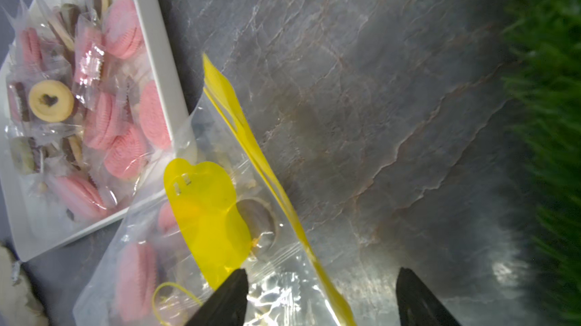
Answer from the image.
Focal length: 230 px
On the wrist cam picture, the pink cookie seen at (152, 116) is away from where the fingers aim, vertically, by 0.037 m up.
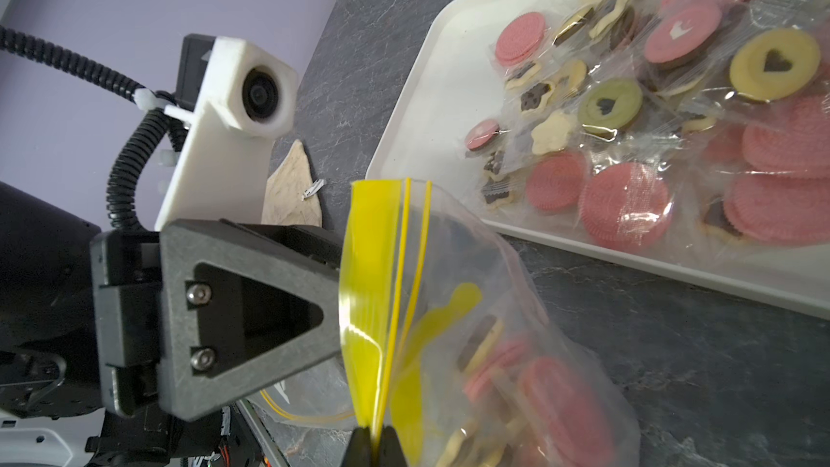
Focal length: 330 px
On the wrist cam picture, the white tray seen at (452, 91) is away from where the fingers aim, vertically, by 0.086 m up.
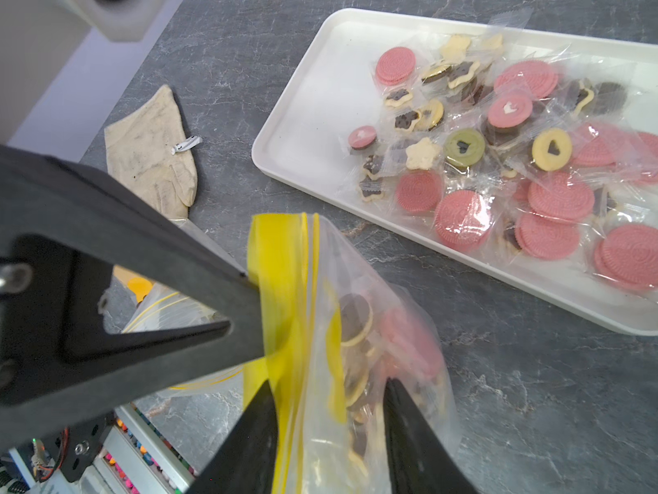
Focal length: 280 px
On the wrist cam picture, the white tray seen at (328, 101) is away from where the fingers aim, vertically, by 0.078 m up.
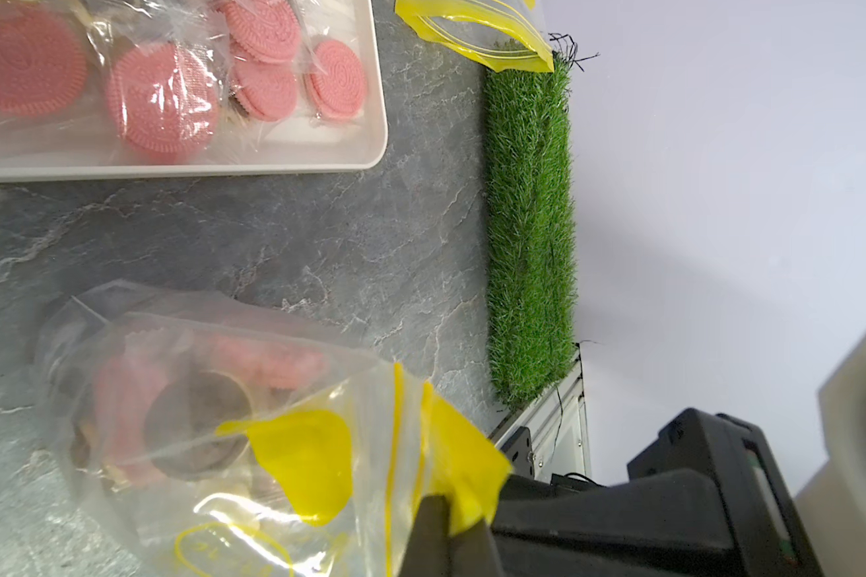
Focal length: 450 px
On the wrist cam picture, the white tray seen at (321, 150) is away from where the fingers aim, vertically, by 0.022 m up.
